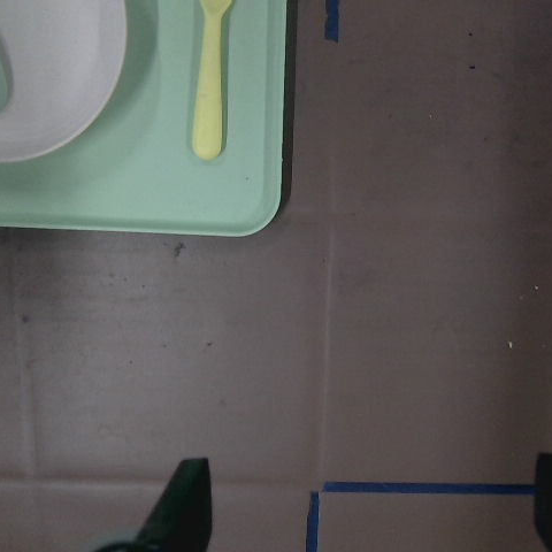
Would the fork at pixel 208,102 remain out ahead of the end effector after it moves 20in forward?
No.

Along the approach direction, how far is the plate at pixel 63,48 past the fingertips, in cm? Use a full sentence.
To be level with the plate at pixel 63,48, the gripper must still advance 25.2cm.

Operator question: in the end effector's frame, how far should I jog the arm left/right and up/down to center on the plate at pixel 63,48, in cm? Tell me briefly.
Shift 21.1cm to the left and 20.2cm up.

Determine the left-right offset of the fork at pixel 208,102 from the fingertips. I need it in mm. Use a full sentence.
The arm's lateral step to align the jaws with the fork at pixel 208,102 is 106mm to the left.

